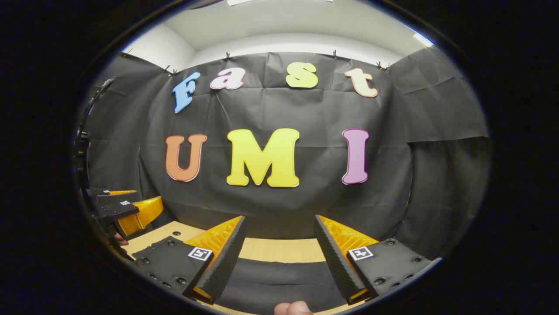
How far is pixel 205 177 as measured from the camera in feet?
2.176

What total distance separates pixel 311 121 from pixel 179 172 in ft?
2.663

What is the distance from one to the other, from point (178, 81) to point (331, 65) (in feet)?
3.959

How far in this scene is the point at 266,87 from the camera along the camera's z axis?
0.708m

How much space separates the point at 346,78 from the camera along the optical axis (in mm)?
698

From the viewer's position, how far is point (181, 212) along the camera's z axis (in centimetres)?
64.6

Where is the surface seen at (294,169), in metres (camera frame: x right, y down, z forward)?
(0.075, 0.038, 0.651)

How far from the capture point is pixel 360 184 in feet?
2.062

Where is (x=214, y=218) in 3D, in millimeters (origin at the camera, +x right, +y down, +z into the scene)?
(-344, 346, 642)

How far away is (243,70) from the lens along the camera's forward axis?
706 mm

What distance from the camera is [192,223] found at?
64.2 centimetres

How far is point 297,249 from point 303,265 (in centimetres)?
13.0

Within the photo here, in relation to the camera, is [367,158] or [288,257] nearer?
[288,257]

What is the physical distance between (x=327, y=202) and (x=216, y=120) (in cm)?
76.3

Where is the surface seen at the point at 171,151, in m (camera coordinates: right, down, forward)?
(-0.664, -0.074, 0.683)

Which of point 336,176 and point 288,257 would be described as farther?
point 336,176

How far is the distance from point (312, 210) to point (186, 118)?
3.071 feet

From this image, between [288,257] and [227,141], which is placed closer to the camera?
[288,257]

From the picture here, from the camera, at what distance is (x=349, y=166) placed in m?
0.642

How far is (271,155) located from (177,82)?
1.079 m

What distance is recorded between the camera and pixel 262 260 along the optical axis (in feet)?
1.412
